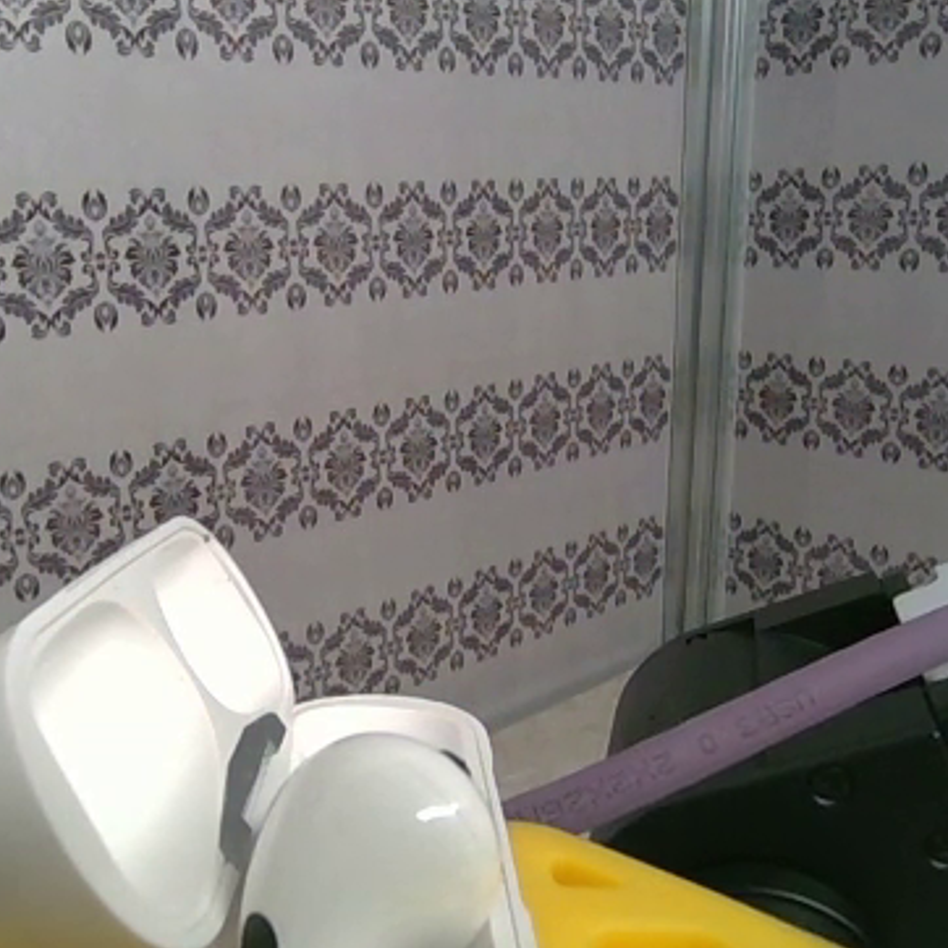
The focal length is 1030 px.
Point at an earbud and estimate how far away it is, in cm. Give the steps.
Pixel: (375, 878)
Edge pixels: (251, 855), (486, 919)
Apparent span = √((486 - 251)² + (919 - 855)²) = 244 px
Real span ≈ 1.5 cm
Depth = focal length · real span / apparent span = 1030 · 1.5 / 244 = 6.3 cm
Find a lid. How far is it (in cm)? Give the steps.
Pixel: (147, 676)
Edge pixels: (99, 565), (227, 906)
Apparent span = √((227 - 99)² + (906 - 565)²) = 364 px
Real span ≈ 2.6 cm
Depth = focal length · real span / apparent span = 1030 · 2.6 / 364 = 7.4 cm
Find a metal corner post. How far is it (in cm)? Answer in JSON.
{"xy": [734, 32], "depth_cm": 74.0}
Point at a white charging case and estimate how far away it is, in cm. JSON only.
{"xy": [100, 760], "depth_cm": 6.0}
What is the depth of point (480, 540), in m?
0.730
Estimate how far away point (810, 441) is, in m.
0.772
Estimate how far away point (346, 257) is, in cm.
61.7
